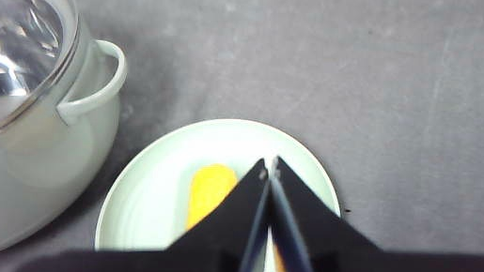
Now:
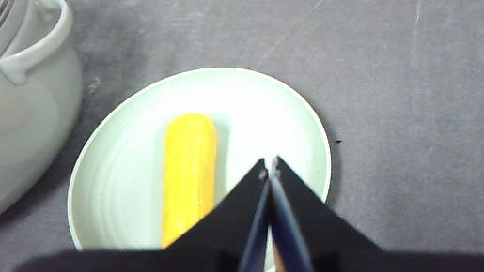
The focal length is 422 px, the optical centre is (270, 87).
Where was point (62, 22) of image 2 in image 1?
[119, 76]
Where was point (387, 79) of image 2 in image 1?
[400, 154]
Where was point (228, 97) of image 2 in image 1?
[251, 149]
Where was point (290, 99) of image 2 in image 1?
[309, 164]
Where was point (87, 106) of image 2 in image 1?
[119, 135]
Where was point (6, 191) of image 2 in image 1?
[41, 218]
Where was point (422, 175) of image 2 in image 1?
hidden
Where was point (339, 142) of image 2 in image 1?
[349, 211]
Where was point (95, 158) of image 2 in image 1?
[123, 193]
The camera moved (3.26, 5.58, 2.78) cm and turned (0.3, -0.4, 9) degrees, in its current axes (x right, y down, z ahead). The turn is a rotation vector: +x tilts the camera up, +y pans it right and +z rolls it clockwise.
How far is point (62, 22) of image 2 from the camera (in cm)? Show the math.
Match in image 1: (119, 76)
Lens distortion: small
Without the rotation = (119, 76) rotated by (-0.3, 0.4, -9) degrees = (123, 102)
Shift in y = 102 - 22 = 80 px
Pixels from centre = 102 - 87 = 15 px
Depth = (focal length × move down - pixels from centre × move ahead) / shift = (422 × 5.58 - 15 × 2.78) / 80 = (2354.76 - 41.7) / 80 = 2313.06 / 80 = 28.9 cm
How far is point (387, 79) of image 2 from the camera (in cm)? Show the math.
Match in image 1: (400, 154)
Lens distortion: small
Without the rotation = (400, 154) rotated by (-0.3, 0.4, -9) degrees = (412, 135)
Shift in y = 135 - 79 = 56 px
Pixels from centre = 135 - 87 = 48 px
Depth = (focal length × move down - pixels from centre × move ahead) / shift = (422 × 5.58 - 48 × 2.78) / 56 = (2354.76 - 133.44) / 56 = 2221.32 / 56 = 39.7 cm
